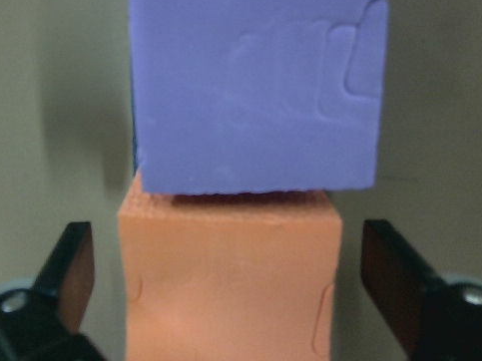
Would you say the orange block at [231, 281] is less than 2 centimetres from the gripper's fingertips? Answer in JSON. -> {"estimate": false}
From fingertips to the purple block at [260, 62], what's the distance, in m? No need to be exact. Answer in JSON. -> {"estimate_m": 0.07}
